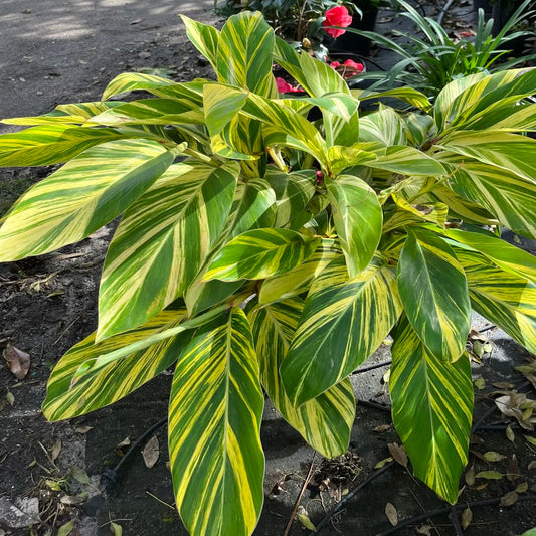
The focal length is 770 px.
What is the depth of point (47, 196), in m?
1.116
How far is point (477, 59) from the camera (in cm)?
183.1
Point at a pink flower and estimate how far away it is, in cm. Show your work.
Position in the image: (348, 67)
Edges: (330, 66), (364, 69)
Size in pixels = sqrt((364 - 330)**2 + (69 - 66)**2) = 34 px
True size ~ 8.8 cm
Depth = focal length * true size / size in pixels = 770 * 8.8 / 34 = 199.3 cm
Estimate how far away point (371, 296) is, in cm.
118.4
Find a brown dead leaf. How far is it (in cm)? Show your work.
Position in the image: (17, 361)
Edges: (8, 344), (25, 376)
Size in pixels = sqrt((25 - 8)**2 + (376 - 344)**2) = 36 px
True size ~ 7.1 cm
Depth = focal length * true size / size in pixels = 770 * 7.1 / 36 = 151.9 cm
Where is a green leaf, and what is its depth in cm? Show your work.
Position in the image: (431, 410)
Edges: (405, 320), (452, 503)
Size in pixels = sqrt((452 - 405)**2 + (503 - 320)**2) = 189 px
True size ~ 28.8 cm
Depth = focal length * true size / size in pixels = 770 * 28.8 / 189 = 117.3 cm
